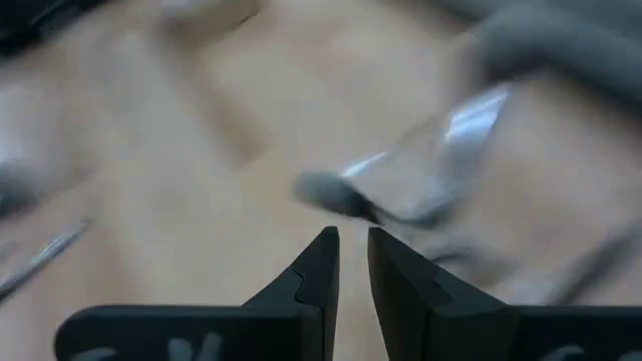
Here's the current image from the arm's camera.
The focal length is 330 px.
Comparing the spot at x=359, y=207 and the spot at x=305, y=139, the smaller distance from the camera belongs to the spot at x=359, y=207.
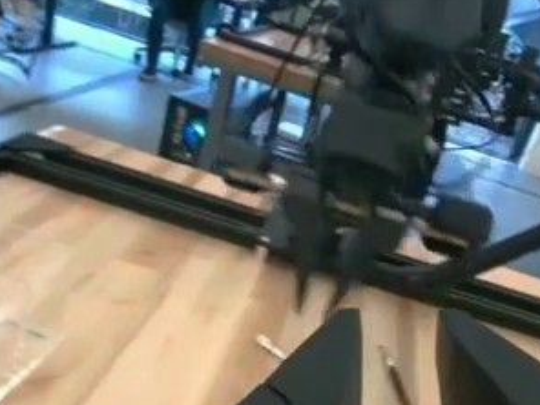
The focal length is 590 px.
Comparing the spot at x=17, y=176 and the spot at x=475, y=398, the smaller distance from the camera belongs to the spot at x=475, y=398.
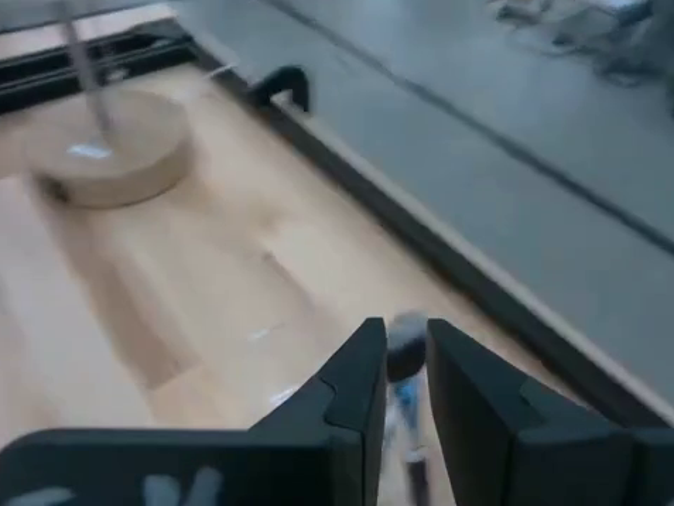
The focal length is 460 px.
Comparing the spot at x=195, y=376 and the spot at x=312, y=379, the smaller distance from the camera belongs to the spot at x=312, y=379.
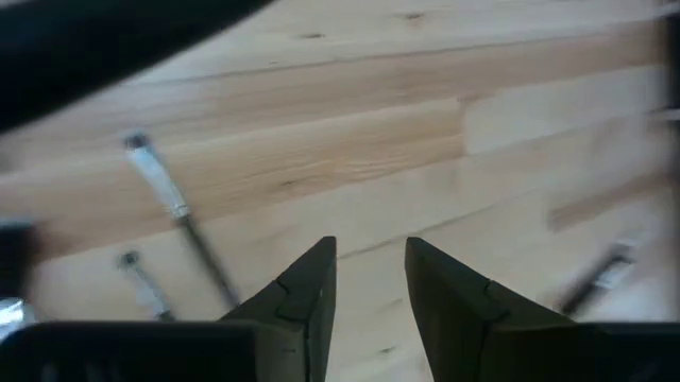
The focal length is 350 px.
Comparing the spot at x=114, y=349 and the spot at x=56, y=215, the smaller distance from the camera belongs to the spot at x=114, y=349.
